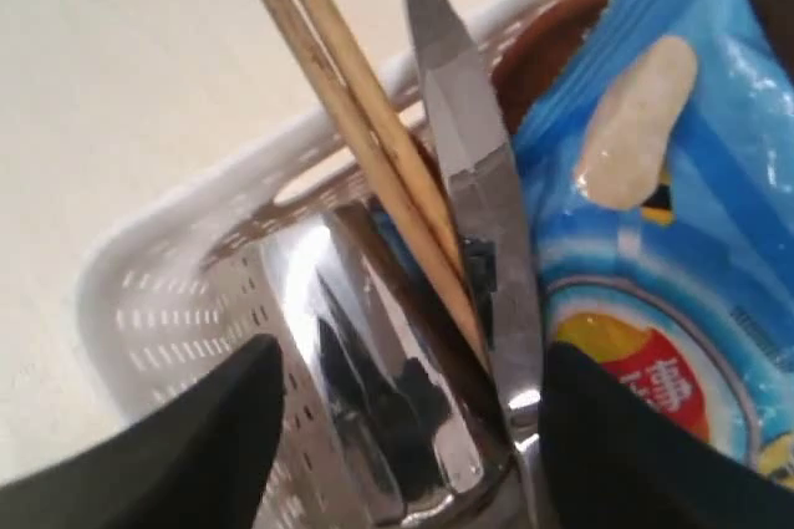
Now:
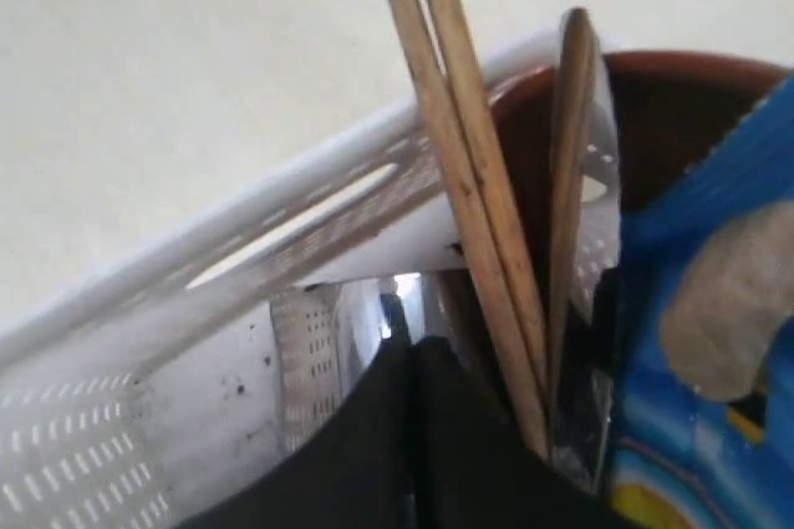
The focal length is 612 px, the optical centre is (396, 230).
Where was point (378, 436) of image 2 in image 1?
on the gripper
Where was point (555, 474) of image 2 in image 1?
on the gripper
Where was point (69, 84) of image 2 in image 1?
[178, 54]
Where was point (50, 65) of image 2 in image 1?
[163, 39]
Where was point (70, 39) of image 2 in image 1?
[178, 17]
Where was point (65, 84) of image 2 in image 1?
[175, 54]
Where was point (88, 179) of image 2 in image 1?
[195, 134]
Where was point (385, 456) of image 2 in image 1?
on the gripper
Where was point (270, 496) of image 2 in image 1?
on the gripper
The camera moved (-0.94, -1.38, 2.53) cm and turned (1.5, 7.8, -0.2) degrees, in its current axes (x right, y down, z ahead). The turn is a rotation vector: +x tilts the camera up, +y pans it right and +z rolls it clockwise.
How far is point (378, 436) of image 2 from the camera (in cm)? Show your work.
In image 1: it moves with the camera, so can't triangulate
Estimated depth ≈ 8.0 cm
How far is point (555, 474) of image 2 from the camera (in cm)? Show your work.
In image 1: it moves with the camera, so can't triangulate
Estimated depth ≈ 7.3 cm
